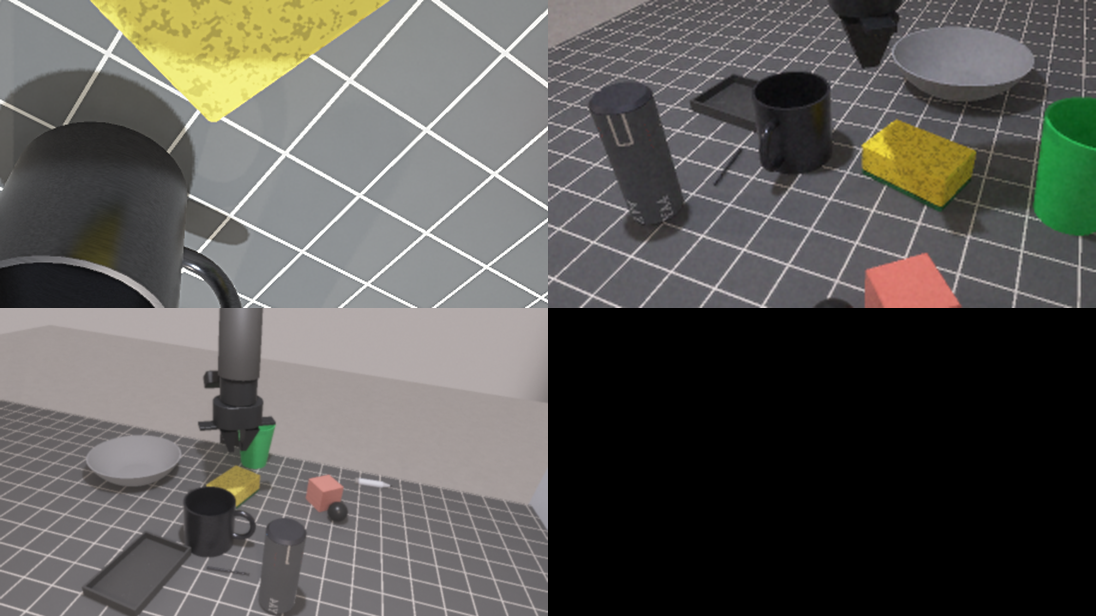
Operator: how far away is the mug located at (89,222) from the camera in this shot
Roughly is fine. Reply in plain English.
Robot: Around 8 inches.
Operator: how far away is the point at (389,178) from the camera in this shot
Roughly is fine. Reply in plain English.
Robot: Around 11 inches.
Operator: how far away is the point at (444,18) from the camera in this shot
Roughly is fine. Reply in plain English.
Robot: Around 9 inches.
Operator: how far away is the point at (450,62) from the camera in this shot
Roughly is fine. Reply in plain English.
Robot: Around 9 inches.
Operator: how far away is the point at (216,64) from the camera in this shot
Roughly is fine. Reply in plain English.
Robot: Around 7 inches.
Operator: how far away is the point at (485,265) from the camera in this shot
Roughly is fine. Reply in plain English.
Robot: Around 12 inches.
Operator: Is the point at (445,202) farther from the camera than the point at (432,46), or is it the other way around? Reply in plain English.
Robot: The point at (445,202), it's more distant.
Operator: Now find how far the point at (216,64) is from the point at (432,46). Roughly is fine. Reply in plain English.
Robot: Approximately 4 inches.
